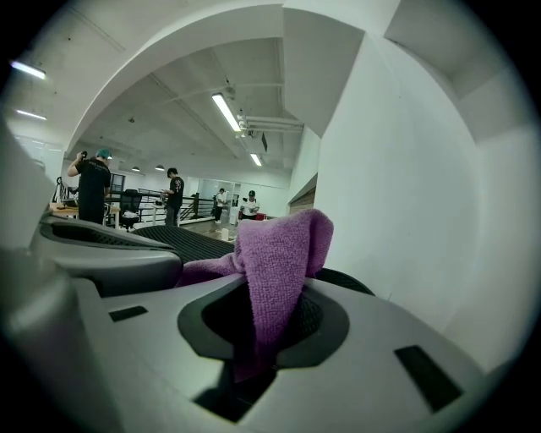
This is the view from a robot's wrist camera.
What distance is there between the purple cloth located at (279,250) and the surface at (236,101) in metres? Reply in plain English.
Roughly 3.14 m.
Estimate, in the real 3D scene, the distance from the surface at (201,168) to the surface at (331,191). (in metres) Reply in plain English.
I get 5.04 m.
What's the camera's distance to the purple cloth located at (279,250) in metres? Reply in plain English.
It's 0.08 m away.
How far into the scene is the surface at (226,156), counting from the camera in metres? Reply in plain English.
I'd say 4.31 m.
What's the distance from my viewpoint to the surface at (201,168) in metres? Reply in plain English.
Looks like 4.28 m.
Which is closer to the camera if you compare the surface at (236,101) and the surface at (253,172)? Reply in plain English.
The surface at (236,101) sits closer.
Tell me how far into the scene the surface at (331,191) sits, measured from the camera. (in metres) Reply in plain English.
Maybe 0.30 m.
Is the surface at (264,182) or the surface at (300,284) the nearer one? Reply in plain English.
That would be the surface at (300,284).
